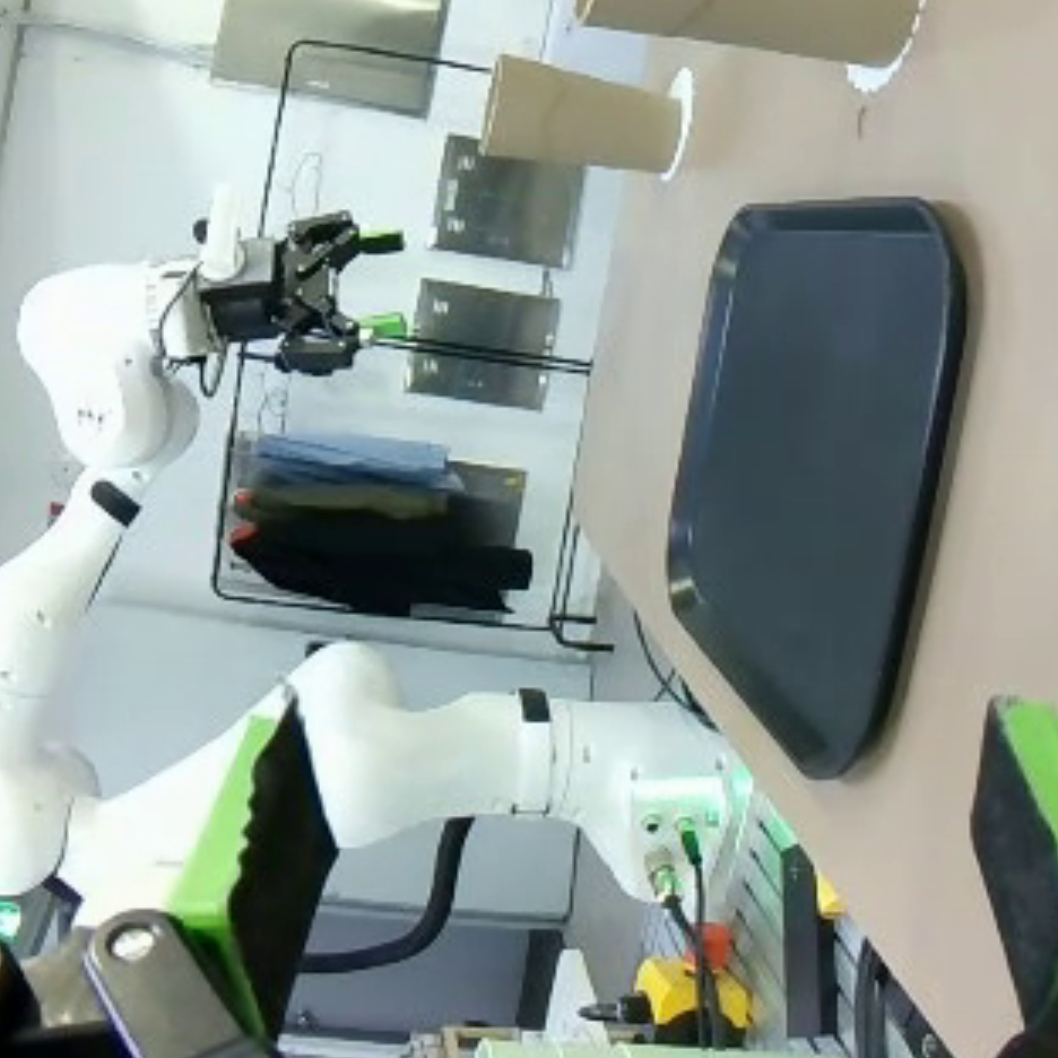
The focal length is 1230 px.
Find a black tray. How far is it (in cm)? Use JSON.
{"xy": [832, 340], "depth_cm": 60.8}
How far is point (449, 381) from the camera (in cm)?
434.8
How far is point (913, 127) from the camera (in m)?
0.553
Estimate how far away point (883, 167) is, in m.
0.586
